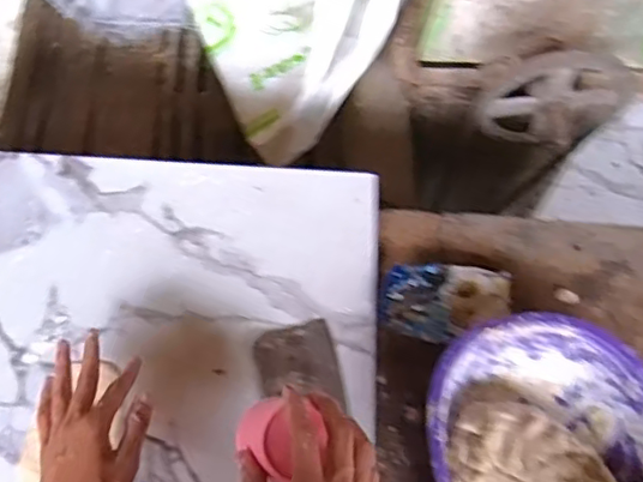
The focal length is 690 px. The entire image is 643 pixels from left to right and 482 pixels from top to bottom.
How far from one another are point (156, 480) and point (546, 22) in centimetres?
80.0

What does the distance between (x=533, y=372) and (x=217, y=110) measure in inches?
30.86

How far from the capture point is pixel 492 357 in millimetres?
687

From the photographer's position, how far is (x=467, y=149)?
1203 millimetres

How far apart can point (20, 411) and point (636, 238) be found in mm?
673

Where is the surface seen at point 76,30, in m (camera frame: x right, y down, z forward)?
(-0.485, -0.412, 1.305)

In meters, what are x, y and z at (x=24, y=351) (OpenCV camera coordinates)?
(-0.300, 0.112, 0.659)

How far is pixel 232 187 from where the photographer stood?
764 millimetres

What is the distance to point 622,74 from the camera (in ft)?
3.33

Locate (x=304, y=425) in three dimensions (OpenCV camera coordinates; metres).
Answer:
(-0.015, 0.131, 0.490)

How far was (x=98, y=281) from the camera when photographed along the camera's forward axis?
698 millimetres

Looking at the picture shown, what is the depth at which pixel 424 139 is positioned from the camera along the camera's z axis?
1140 millimetres

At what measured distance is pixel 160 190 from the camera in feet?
2.45

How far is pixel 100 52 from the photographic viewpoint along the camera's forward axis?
4.248ft

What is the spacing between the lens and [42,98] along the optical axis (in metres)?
1.22

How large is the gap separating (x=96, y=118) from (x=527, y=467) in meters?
0.94

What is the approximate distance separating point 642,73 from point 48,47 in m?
1.02

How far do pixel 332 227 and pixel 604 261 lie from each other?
0.955 ft
